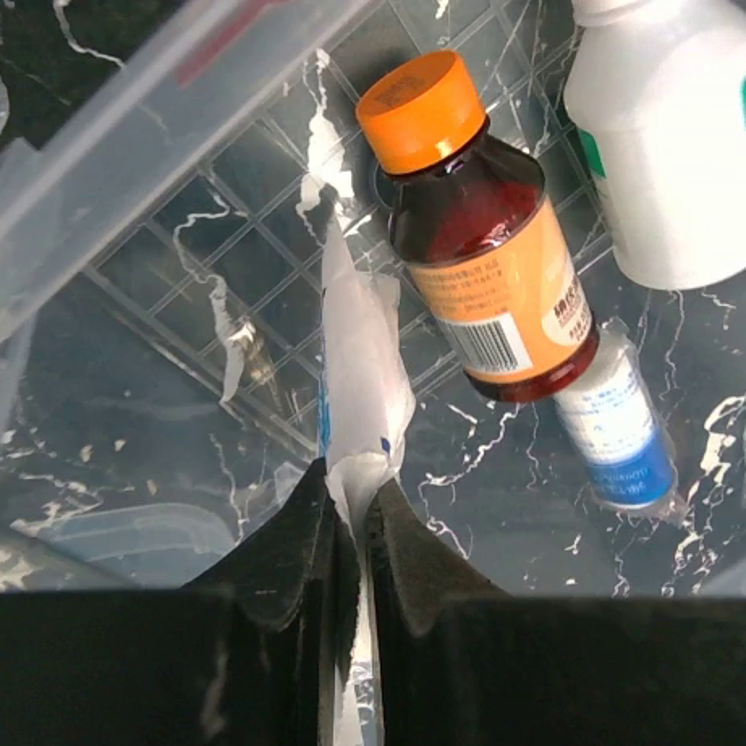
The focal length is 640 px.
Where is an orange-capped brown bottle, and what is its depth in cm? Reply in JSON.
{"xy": [476, 235], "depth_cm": 16.0}
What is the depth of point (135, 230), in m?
0.18
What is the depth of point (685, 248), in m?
0.18
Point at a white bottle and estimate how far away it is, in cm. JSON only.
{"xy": [662, 84], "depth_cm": 15.1}
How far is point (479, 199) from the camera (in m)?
0.16
